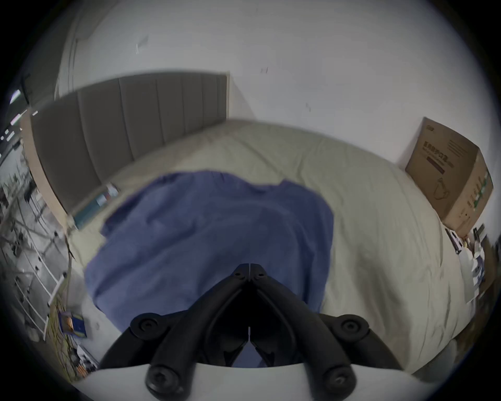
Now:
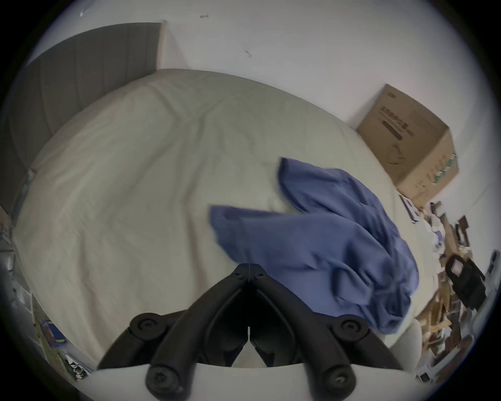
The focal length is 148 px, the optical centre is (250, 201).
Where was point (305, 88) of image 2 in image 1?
[358, 134]
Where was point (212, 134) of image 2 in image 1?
[312, 188]
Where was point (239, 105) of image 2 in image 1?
[318, 159]
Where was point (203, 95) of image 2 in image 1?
[285, 147]
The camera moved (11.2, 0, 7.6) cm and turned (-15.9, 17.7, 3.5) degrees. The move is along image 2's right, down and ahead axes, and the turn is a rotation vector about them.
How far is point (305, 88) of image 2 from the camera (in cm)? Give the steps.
Match in image 1: (358, 134)
Lens distortion: too large to triangulate
Estimated depth ≈ 73.3 cm
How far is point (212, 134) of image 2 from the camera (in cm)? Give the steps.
Match in image 1: (312, 188)
Lens distortion: too large to triangulate
Estimated depth ≈ 27.1 cm
